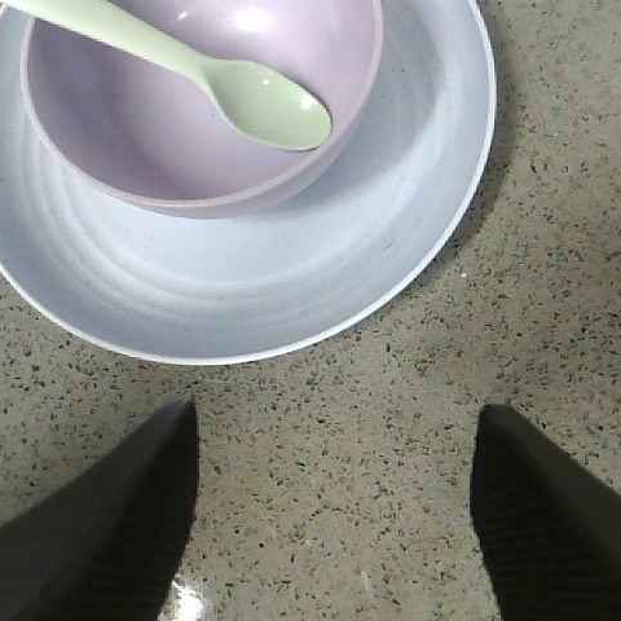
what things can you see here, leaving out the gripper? there's a plate, a bowl and a spoon on a speckled surface.
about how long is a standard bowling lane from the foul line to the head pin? it's about 60 feet, or roughly 18 metres.
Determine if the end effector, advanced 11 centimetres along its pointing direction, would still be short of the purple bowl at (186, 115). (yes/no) yes
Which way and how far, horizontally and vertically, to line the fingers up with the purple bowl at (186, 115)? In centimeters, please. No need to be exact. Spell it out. left seven centimetres and up four centimetres
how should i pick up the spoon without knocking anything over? grip it by the handle and lift it gently straight up.
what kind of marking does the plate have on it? it has faint curved rings that follow its round shape.
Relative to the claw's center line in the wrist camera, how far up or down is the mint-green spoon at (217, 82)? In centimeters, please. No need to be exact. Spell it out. up six centimetres
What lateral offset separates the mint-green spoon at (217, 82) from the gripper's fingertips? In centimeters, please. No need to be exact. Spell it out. left five centimetres
